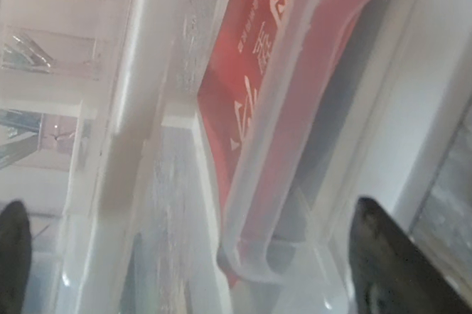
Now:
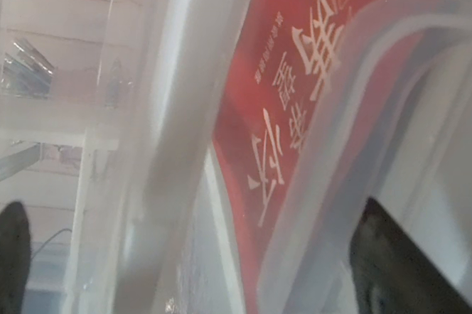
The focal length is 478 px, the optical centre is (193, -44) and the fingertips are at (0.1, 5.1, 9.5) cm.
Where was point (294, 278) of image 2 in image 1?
[254, 198]
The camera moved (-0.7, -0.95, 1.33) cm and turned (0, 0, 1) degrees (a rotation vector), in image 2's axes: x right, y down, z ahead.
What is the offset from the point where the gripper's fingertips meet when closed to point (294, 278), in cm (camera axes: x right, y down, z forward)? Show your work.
Match in image 1: (254, 198)
Lens distortion: small
Without the rotation = (254, 198) rotated by (0, 0, -1) degrees = (258, 197)
Shift in y = 197 - 278 = -81 px
Pixels from centre = 197 - (-44) = 241 px
Depth = (focal length · move down - pixels from centre · move ahead) / shift = (478 · (-0.95) - 241 · 1.33) / (-81) = (-454.1 - 320.53) / (-81) = -774.63 / (-81) = 9.6 cm
Right of the camera ≈ 2.0 cm
Down from the camera ≈ 6.0 cm
Offset = (right, down, depth) - fingertips = (2.0, 6.0, 9.6) - (0.1, 5.1, 9.5) = (1.9, 0.9, 0.1) cm
Between the fingers? yes
